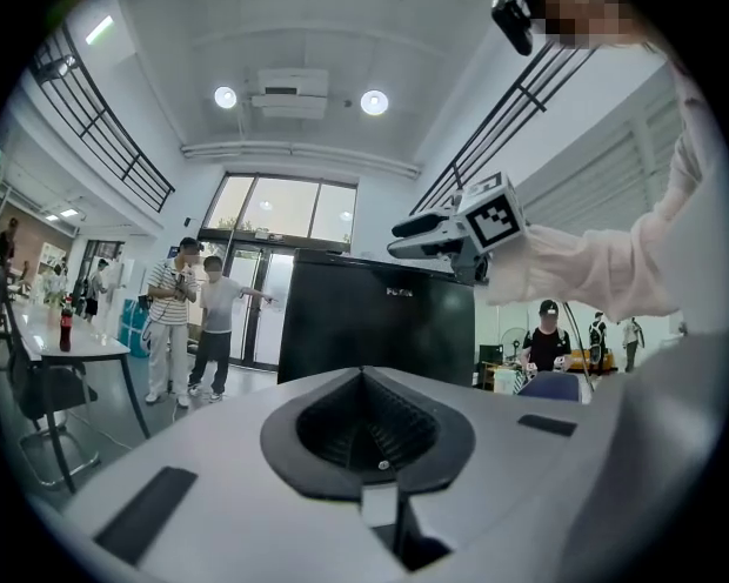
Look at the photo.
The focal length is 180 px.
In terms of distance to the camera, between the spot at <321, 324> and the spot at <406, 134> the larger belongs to the spot at <406, 134>.
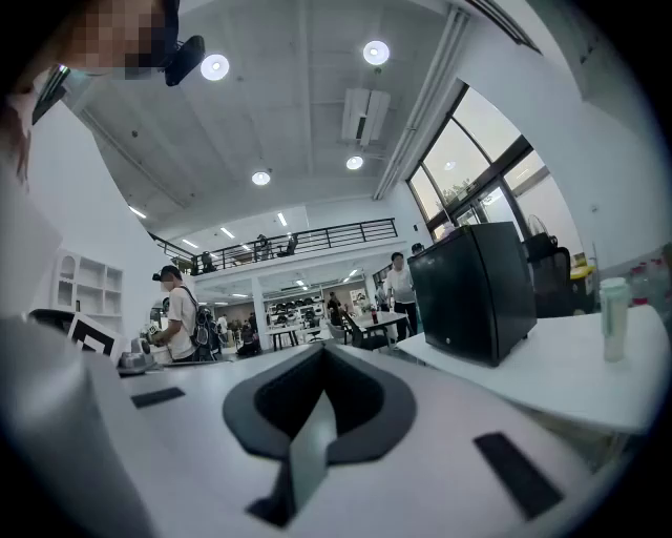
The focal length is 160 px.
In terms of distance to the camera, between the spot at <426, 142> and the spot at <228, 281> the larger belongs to the spot at <228, 281>.
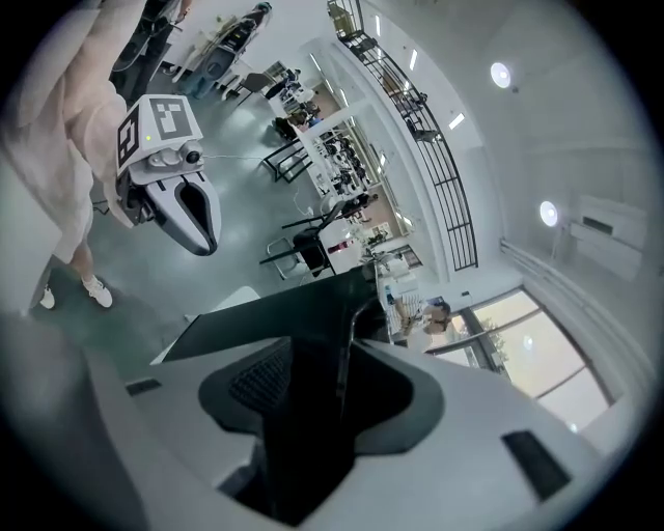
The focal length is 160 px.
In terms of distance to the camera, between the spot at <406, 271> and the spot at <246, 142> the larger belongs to the spot at <406, 271>.
